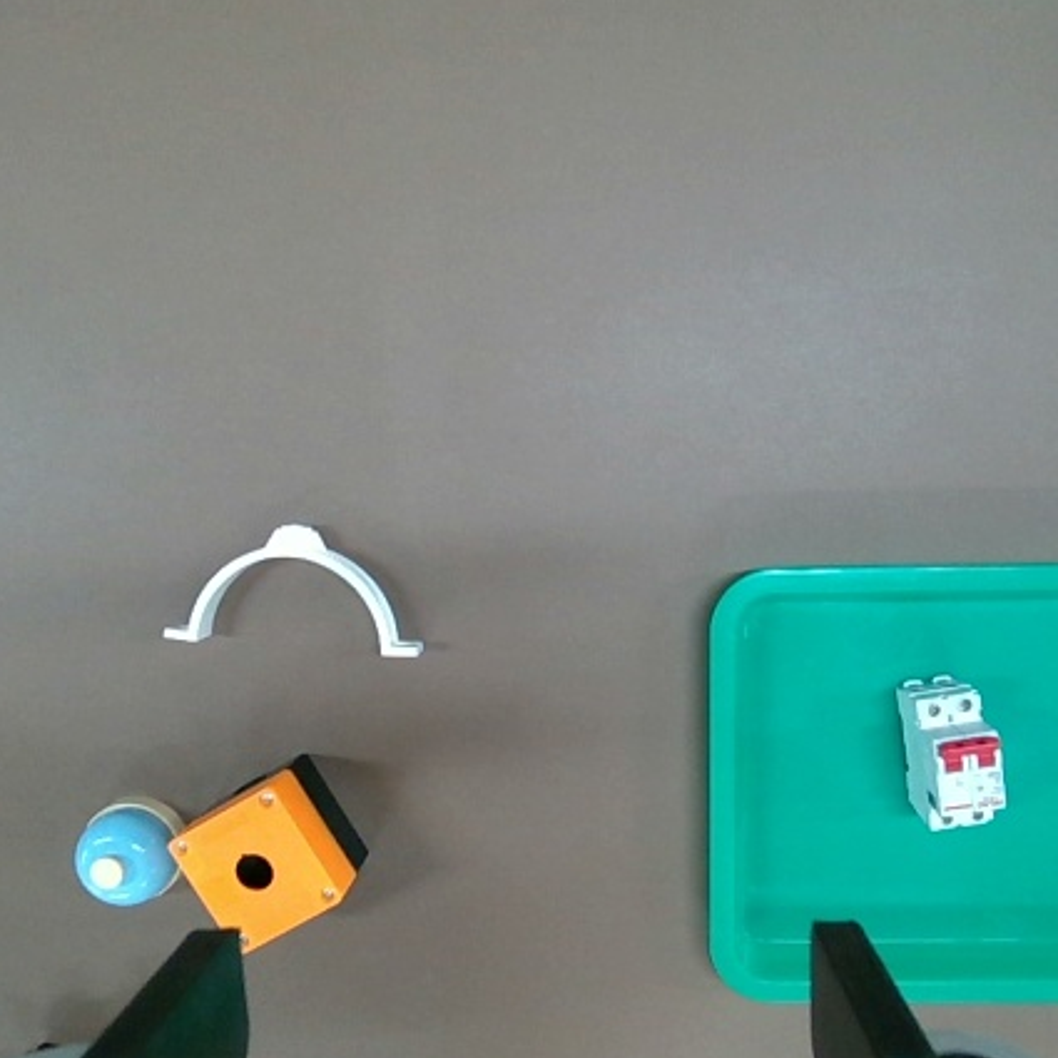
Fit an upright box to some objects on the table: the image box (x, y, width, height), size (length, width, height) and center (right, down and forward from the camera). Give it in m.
1. white plastic arch: [162, 525, 261, 132]; [0.149, 0.070, 0.019]; [-0.135, 0.034, 0.575] m
2. blue round button: [75, 799, 107, 107]; [0.056, 0.053, 0.044]; [-0.236, 0.193, 0.587] m

